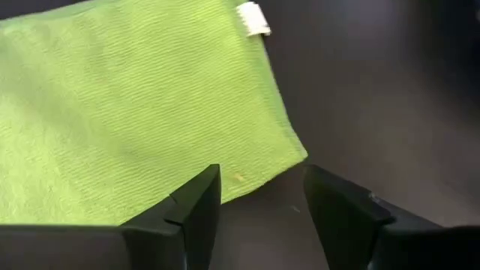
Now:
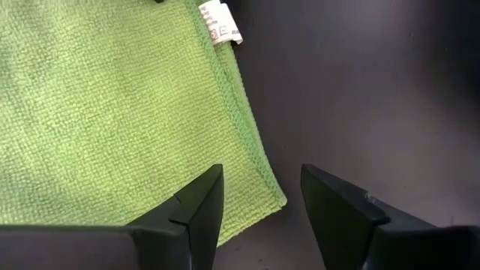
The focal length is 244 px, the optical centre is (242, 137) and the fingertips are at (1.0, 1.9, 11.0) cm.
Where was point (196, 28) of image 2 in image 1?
[234, 24]
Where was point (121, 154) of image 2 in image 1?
[183, 120]
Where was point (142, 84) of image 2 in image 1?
[196, 68]
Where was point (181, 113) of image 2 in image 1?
[226, 90]
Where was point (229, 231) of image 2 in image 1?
[265, 176]
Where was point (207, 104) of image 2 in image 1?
[245, 83]
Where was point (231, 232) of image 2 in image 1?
[266, 177]
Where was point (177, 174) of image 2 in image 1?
[224, 135]
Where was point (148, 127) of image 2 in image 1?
[201, 100]
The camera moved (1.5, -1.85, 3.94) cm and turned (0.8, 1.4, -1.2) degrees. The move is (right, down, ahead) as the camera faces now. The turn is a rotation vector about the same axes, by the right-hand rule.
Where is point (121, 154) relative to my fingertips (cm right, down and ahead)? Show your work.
Match in image 1: (183, 120)
Lens distortion: small
With the camera's turn undone = (183, 120) rotated by (-0.8, -1.4, 1.2) degrees = (177, 122)
Disparity in x = 177 - 121 = 56 px
Pixels from centre = 177 - 242 = -65 px
Depth = (focal length * move right - pixels from centre * move ahead) / disparity = (244 * 1.5 - (-65) * 3.94) / 56 = (366 - (-256.1)) / 56 = 622.1 / 56 = 11.1 cm
Right of the camera = (x - centre x) * depth / focal length = (121 - 242) * 11.1 / 244 = -5.5 cm
Down from the camera = (y - centre y) * depth / focal length = (154 - 137) * 11.1 / 244 = 0.8 cm
Offset = (right, down, depth) - fingertips = (-5.5, 0.8, 11.1) - (1.0, 1.9, 11.0) = (-6.5, -1.1, 0.1) cm
Would closing now pinch that exact spot? no
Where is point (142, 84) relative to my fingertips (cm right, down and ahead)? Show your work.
Match in image 1: (196, 68)
Lens distortion: small
With the camera's turn undone = (196, 68) rotated by (-0.8, -1.4, 1.2) degrees = (191, 70)
Disparity in x = 191 - 142 = 49 px
Pixels from centre = 191 - 242 = -51 px
Depth = (focal length * move right - pixels from centre * move ahead) / disparity = (244 * 1.5 - (-51) * 3.94) / 49 = (366 - (-200.94)) / 49 = 566.94 / 49 = 11.6 cm
Right of the camera = (x - centre x) * depth / focal length = (142 - 242) * 11.6 / 244 = -4.8 cm
Down from the camera = (y - centre y) * depth / focal length = (84 - 137) * 11.6 / 244 = -2.5 cm
Offset = (right, down, depth) - fingertips = (-4.8, -2.5, 11.6) - (1.0, 1.9, 11.0) = (-5.8, -4.4, 0.6) cm
Would closing now pinch that exact spot? no
